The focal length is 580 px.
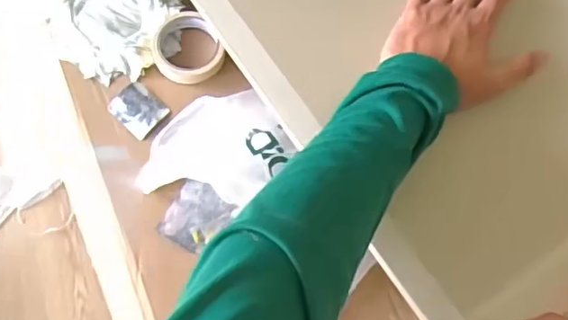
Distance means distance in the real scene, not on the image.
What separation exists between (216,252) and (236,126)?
1.139 feet

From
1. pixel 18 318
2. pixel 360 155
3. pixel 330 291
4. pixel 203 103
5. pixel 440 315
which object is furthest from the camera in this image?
pixel 18 318

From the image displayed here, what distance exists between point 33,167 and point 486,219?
51.61 inches

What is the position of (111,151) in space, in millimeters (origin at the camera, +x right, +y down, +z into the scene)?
(-224, -11, 740)

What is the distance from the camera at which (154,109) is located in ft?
2.442

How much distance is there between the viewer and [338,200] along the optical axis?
0.345 meters

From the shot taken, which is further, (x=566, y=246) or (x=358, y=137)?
(x=566, y=246)

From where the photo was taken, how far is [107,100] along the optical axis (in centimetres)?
76.2

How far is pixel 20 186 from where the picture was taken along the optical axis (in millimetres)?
1488

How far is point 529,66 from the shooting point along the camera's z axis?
0.512 metres

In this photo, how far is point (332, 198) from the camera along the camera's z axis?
33.9 centimetres

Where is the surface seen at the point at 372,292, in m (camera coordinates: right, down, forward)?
(0.100, 0.151, 0.660)

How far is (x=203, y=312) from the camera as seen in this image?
27.4 centimetres

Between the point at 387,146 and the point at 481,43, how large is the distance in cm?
17.3

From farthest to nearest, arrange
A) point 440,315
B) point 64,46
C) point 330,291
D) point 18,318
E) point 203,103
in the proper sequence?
point 18,318, point 64,46, point 203,103, point 440,315, point 330,291

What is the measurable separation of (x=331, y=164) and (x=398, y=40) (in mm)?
205

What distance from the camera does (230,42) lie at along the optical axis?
542mm

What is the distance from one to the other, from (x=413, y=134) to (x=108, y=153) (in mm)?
448

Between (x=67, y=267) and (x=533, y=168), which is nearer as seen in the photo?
(x=533, y=168)

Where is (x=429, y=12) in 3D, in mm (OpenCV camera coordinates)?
(131, -133, 523)

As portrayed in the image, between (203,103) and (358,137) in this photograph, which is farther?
(203,103)

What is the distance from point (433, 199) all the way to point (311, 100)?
13.8 centimetres

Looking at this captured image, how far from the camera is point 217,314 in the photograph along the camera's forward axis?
273 millimetres
